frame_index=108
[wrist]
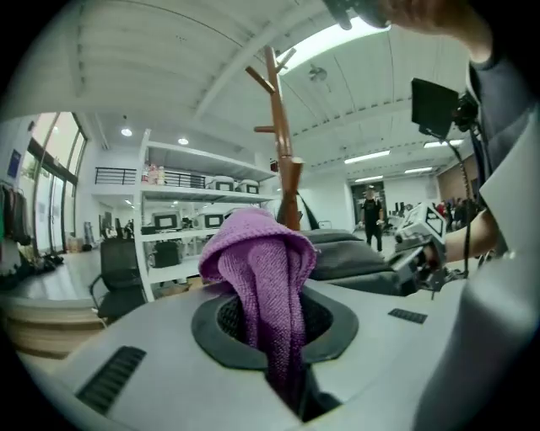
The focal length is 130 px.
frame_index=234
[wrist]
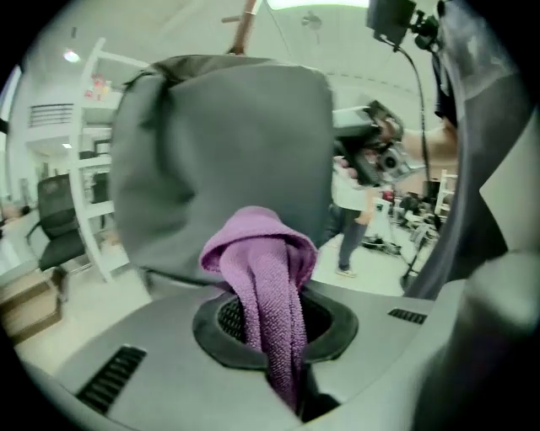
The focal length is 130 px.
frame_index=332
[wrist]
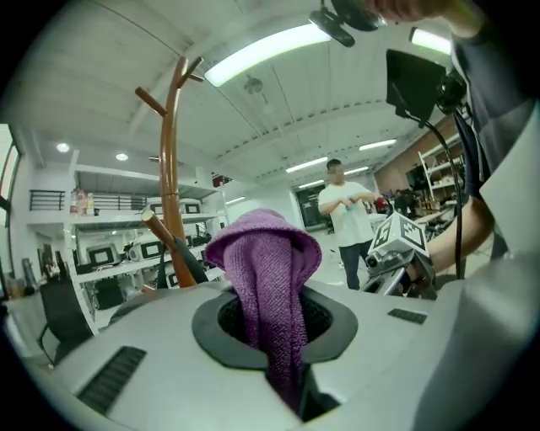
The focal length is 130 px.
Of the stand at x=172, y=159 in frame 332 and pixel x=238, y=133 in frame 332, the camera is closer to the stand at x=172, y=159 in frame 332.
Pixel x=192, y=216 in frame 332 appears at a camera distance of 1.43 metres.
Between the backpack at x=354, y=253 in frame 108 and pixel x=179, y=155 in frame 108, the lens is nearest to the backpack at x=354, y=253 in frame 108.
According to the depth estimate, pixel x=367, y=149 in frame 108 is 2.89 metres from the camera.
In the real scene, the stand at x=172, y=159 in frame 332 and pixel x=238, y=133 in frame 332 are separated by 2.46 metres, point to point.
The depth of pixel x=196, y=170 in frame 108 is 1.61 metres.
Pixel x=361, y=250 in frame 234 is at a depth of 1.79 metres.
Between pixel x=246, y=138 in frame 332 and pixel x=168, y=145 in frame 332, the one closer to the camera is pixel x=168, y=145 in frame 332.
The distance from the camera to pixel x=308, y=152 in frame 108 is 3.32 metres.
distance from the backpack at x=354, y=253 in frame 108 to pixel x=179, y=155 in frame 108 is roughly 1.62 metres
